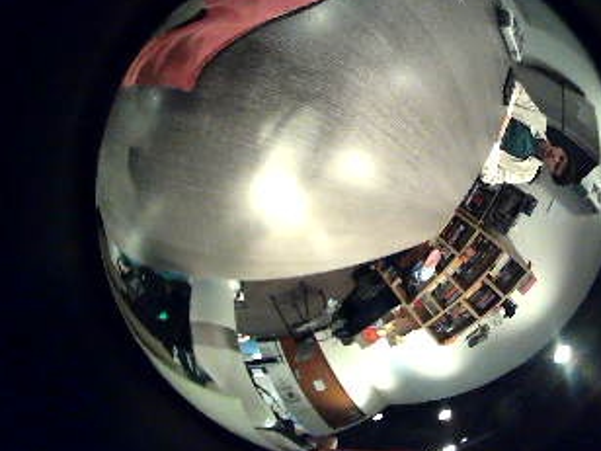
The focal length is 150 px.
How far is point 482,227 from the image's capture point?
2.442 feet

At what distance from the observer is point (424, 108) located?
86 mm

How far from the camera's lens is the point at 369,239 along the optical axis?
0.217 m

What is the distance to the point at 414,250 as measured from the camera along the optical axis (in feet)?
3.519

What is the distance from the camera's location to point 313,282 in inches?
75.79

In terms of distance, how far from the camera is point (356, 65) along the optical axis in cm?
6.6

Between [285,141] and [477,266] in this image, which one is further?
[477,266]

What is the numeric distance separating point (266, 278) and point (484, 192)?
2.068 meters

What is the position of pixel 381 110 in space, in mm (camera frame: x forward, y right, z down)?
(92, 65, -104)

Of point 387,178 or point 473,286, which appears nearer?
point 387,178

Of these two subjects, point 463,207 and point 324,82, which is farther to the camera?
point 463,207

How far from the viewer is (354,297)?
2.349 meters

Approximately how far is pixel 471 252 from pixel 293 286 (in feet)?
6.963

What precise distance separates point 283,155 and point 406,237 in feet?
0.942

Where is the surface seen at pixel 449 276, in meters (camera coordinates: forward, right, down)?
(1.093, 1.621, 0.722)

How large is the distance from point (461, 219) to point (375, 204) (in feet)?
6.304

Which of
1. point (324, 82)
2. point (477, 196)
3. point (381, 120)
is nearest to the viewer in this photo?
point (324, 82)

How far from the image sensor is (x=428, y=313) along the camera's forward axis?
145.8cm

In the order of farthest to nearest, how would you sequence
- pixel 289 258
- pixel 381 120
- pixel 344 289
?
pixel 344 289 → pixel 289 258 → pixel 381 120

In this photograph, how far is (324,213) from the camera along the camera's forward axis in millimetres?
163

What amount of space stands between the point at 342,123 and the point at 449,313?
2292 millimetres

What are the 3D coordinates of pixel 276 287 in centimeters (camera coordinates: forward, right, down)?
(181.8, -32.5, 74.6)
